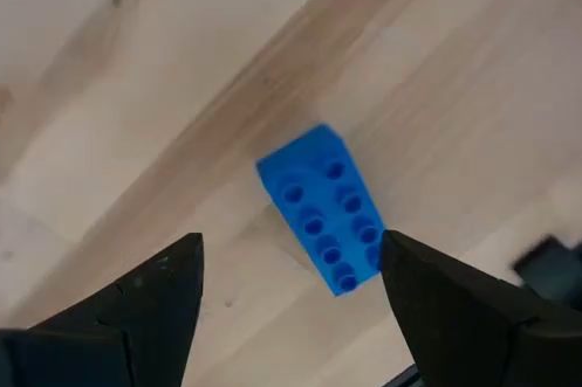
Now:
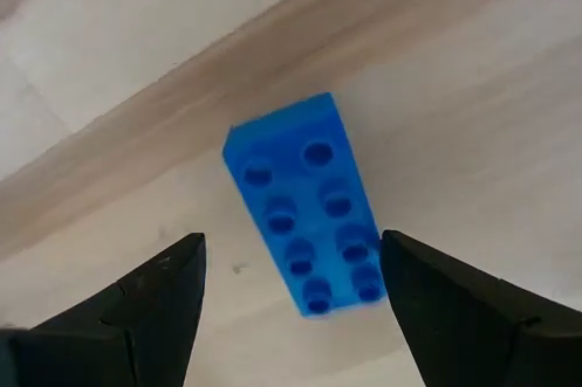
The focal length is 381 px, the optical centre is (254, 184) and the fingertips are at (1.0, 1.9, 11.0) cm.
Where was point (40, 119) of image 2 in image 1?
[49, 242]
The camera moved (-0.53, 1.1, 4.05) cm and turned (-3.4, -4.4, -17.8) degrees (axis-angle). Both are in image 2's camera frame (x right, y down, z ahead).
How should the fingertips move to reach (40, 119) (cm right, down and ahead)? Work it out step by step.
In image 1: (49, 242)
Lens distortion: small
Corrected for the turn = (49, 242) rotated by (3.4, 4.4, 17.8) degrees = (81, 159)
Parallax in x = 81 - 40 = 41 px
Pixels from centre = 81 - 254 = -173 px
Depth = (focal length * move right - pixels from centre * move ahead) / parallax = (381 * (-0.53) - (-173) * 4.05) / 41 = (-201.93 - (-700.65)) / 41 = 498.72 / 41 = 12.2 cm
Right of the camera = (x - centre x) * depth / focal length = (40 - 254) * 12.2 / 381 = -6.9 cm
Down from the camera = (y - centre y) * depth / focal length = (119 - 184) * 12.2 / 381 = -2.1 cm
Offset = (right, down, depth) - fingertips = (-6.9, -2.1, 12.2) - (1.0, 1.9, 11.0) = (-7.9, -4.0, 1.2) cm
Between the fingers? no
